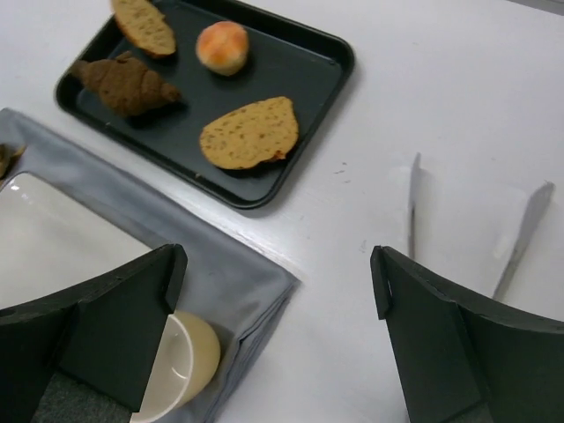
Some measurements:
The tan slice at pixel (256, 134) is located 10.2 inches from the end effector's fingertips.
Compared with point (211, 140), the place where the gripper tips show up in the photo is lower.
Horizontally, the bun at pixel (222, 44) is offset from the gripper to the left.
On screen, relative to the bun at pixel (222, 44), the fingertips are lower.
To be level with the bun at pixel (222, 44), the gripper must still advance 13.2 inches.
